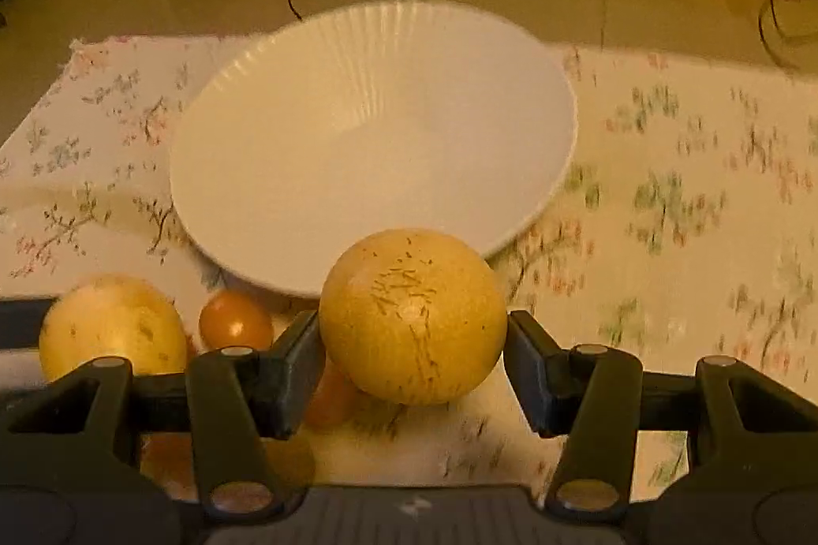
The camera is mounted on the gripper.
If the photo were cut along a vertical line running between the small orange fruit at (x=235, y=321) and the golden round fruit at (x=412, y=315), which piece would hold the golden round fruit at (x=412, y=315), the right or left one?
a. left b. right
b.
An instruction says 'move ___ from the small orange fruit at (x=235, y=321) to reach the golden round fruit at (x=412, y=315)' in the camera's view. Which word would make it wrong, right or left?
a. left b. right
a.
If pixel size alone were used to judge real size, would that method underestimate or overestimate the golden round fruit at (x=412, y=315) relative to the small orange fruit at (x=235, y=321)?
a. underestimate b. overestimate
b.
